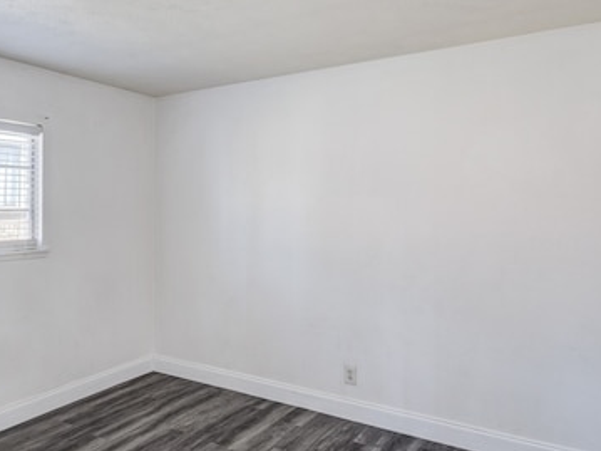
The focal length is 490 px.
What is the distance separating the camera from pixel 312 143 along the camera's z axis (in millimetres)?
3547

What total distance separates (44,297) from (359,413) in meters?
2.31

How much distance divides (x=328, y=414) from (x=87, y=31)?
2900mm

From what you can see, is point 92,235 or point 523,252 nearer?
point 523,252

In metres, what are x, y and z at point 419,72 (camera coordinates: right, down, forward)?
(0.73, -0.96, 3.17)

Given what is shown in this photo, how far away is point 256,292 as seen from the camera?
3.82 meters

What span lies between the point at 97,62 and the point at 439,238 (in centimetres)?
249

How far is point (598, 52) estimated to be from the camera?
2744 mm

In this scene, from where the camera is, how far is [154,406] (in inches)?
139

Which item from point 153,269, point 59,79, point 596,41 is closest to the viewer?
point 596,41

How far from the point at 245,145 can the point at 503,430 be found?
2531 mm

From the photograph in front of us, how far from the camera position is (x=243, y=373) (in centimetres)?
389

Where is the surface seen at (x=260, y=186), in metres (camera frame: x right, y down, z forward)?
(-0.32, -0.30, 3.77)

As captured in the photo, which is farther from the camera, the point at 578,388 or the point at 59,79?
the point at 59,79

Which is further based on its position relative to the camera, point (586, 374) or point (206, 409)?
point (206, 409)

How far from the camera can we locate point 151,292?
4.26 m

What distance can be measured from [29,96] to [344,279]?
249cm

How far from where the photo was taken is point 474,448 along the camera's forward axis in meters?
3.09

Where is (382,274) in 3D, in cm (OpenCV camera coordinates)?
(52, 31, 332)

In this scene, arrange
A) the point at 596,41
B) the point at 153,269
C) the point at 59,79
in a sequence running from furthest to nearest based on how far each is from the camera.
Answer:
the point at 153,269
the point at 59,79
the point at 596,41

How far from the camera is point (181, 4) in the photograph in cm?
227

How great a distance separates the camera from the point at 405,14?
8.27ft

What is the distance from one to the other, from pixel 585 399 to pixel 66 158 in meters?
3.55
